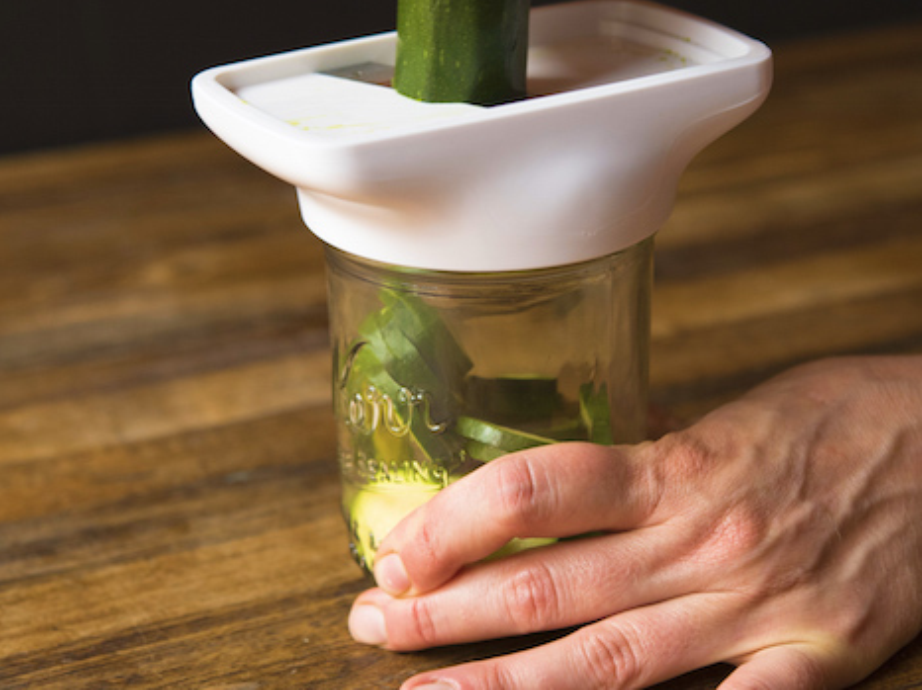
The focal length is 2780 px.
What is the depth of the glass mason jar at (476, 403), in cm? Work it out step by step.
Opposite edges: (366, 261), (366, 572)
True size ≈ 7.9 cm
Size in the image = 572 - 261 = 311 px
Distance = focal length * true size / size in the image = 2780 * 7.9 / 311 = 70.6 cm
